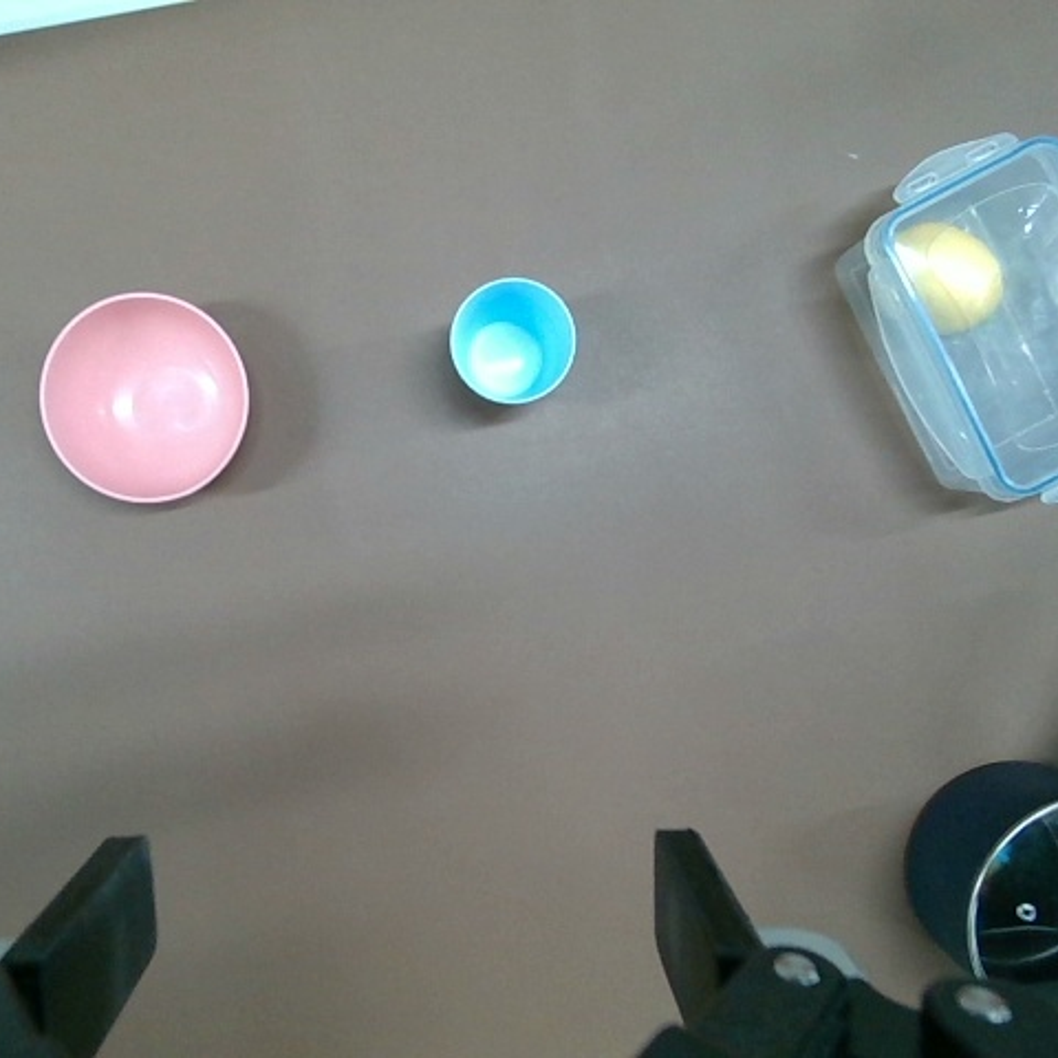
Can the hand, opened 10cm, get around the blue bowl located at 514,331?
yes
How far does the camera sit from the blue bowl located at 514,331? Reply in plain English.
The distance between the lens and the blue bowl located at 514,331 is 59.0cm.
